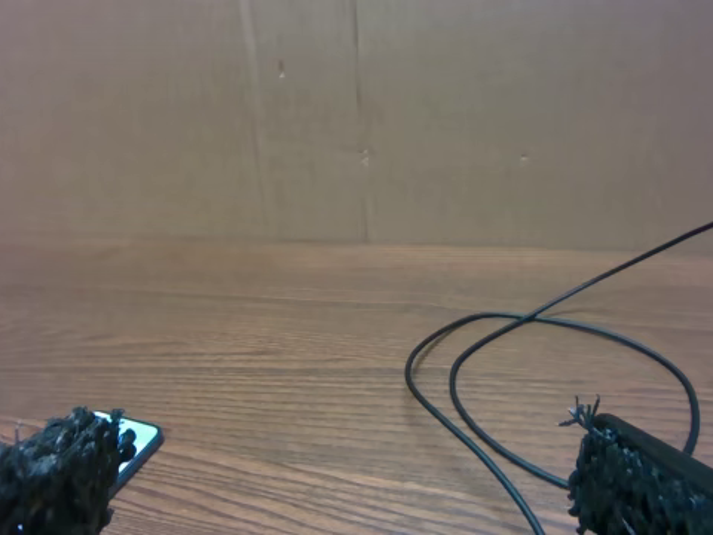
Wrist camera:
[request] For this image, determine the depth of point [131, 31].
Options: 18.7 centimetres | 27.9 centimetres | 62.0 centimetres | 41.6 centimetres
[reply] 62.0 centimetres
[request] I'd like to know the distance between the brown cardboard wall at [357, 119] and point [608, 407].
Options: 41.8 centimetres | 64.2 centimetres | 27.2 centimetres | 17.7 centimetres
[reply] 41.8 centimetres
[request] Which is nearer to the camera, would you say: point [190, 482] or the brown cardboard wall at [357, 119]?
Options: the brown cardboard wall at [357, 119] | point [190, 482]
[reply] point [190, 482]
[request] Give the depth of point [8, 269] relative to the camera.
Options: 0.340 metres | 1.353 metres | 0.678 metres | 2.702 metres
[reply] 0.678 metres
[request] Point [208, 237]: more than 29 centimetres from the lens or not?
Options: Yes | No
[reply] Yes
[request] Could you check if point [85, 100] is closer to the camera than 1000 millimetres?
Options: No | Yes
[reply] Yes
